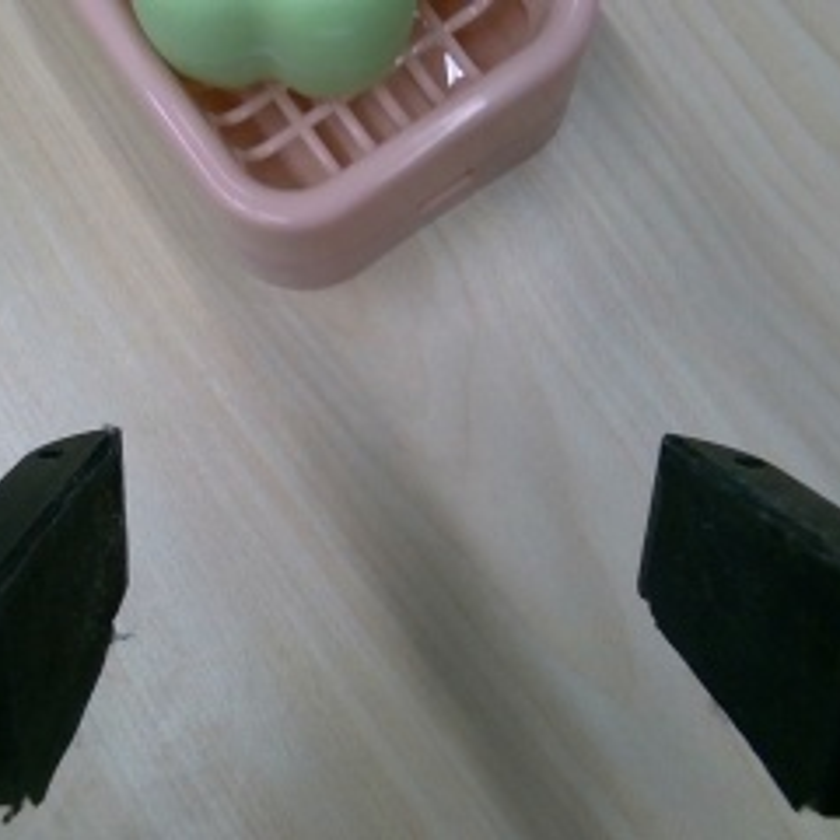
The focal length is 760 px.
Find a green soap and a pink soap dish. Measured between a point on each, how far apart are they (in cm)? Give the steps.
Green soap: at (323, 43), depth ≈ 13.1 cm
Pink soap dish: at (456, 113), depth ≈ 13.8 cm
Gap across the image ≈ 2.6 cm
Depth gap = 13.8 - 13.1 = 0.7 cm
Distance = √(gap across the image² + depth gap²) = √(2.6² + 0.7²) = 2.7 cm
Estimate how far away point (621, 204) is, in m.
0.166
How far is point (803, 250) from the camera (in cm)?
16.2
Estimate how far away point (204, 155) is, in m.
0.140
